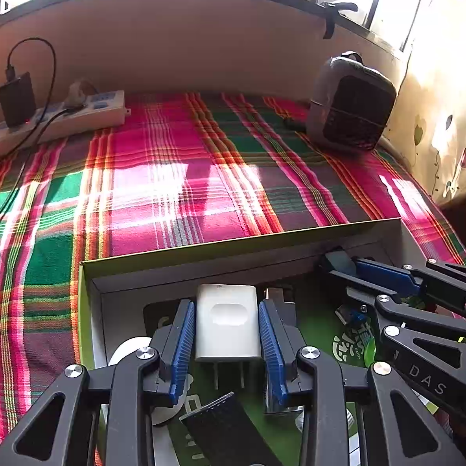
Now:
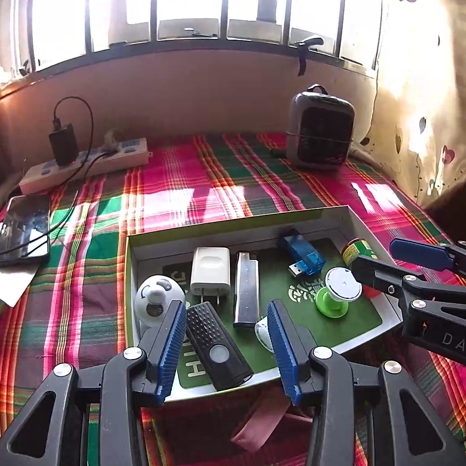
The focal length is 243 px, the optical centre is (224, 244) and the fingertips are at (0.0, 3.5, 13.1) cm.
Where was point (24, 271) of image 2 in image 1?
out of view
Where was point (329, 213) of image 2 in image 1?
[381, 226]
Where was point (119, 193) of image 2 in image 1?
[79, 166]
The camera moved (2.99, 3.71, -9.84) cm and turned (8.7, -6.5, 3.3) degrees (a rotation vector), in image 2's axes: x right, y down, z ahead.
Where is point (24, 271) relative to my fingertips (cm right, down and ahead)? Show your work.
Same point in image 1: out of view, so can't triangulate
Depth by eye ≈ 20.1 cm
Right of the camera ≈ -22.4 cm
Down from the camera ≈ 3.1 cm
Offset = (right, down, depth) - fingertips = (-22.4, 3.1, 20.1) - (0.0, 3.5, 13.1) = (-22.4, -0.4, 7.0) cm
Between the fingers? no
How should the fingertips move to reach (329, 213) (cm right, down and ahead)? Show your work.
Same point in image 1: (381, 226)
Lens distortion: too large to triangulate
Depth by eye ≈ 25.5 cm
Right of the camera ≈ 11.9 cm
Down from the camera ≈ -3.5 cm
Offset = (right, down, depth) - fingertips = (11.9, -3.5, 25.5) - (0.0, 3.5, 13.1) = (11.9, -7.0, 12.4) cm
Between the fingers? no
